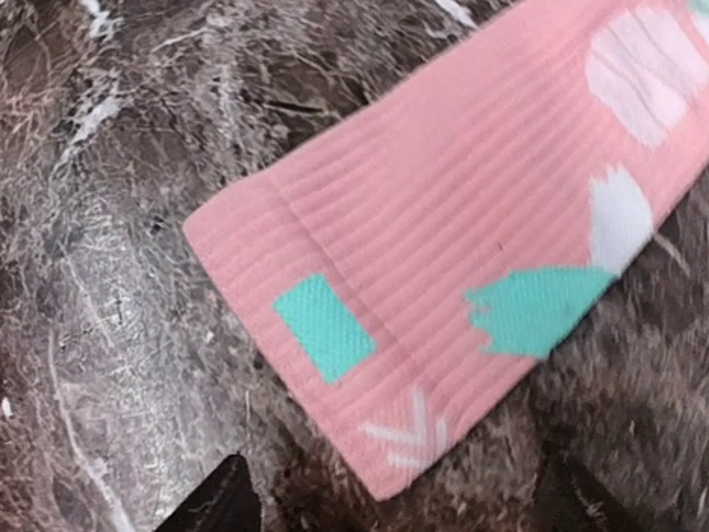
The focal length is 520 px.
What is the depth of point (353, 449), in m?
0.110
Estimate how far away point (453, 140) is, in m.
0.142
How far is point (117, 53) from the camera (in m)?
0.152
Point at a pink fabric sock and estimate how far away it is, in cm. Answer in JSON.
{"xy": [415, 256], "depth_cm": 12.9}
